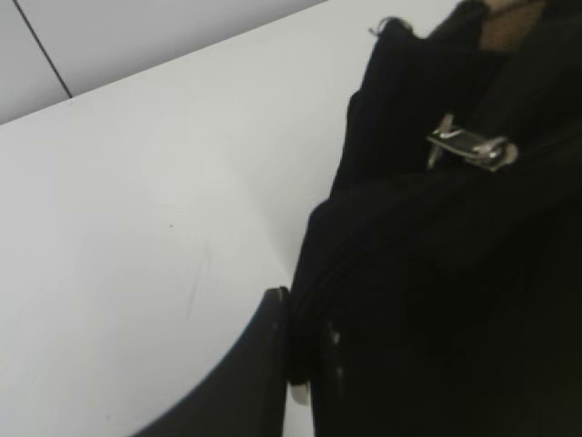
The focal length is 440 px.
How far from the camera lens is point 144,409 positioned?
0.32m
